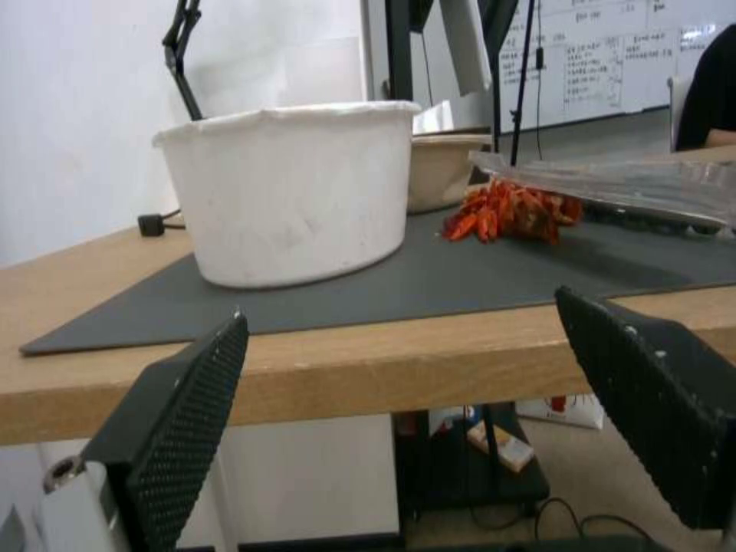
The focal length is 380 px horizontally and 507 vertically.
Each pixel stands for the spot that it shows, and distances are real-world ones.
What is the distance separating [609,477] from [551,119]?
1.864m

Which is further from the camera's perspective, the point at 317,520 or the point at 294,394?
the point at 317,520

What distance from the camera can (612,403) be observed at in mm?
94

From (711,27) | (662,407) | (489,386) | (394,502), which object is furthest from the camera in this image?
(711,27)

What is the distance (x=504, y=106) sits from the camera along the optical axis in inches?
96.74

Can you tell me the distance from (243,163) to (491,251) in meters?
0.188

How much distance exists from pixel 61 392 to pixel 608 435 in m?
1.551

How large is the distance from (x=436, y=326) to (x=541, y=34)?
2673 mm

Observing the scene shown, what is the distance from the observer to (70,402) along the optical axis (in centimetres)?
18.3

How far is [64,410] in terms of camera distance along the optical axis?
18.4cm

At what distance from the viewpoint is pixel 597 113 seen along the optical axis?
7.916ft

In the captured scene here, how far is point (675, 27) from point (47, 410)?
10.337ft

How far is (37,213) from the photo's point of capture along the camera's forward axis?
0.889m

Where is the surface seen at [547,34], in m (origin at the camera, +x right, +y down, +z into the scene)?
(1.138, -1.149, 2.334)

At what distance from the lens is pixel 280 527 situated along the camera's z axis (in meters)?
1.027

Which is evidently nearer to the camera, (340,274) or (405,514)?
(340,274)

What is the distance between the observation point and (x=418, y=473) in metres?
1.165

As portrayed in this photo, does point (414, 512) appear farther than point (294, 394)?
Yes

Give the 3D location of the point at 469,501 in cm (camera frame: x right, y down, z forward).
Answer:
(29.5, 48.2, 106.9)

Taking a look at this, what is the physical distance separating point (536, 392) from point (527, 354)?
13 mm

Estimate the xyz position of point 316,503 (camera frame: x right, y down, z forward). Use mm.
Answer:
(-137, 458, 1007)

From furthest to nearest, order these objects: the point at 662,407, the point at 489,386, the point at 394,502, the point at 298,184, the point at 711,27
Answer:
the point at 711,27, the point at 394,502, the point at 298,184, the point at 489,386, the point at 662,407

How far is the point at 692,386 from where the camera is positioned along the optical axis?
7.1 cm
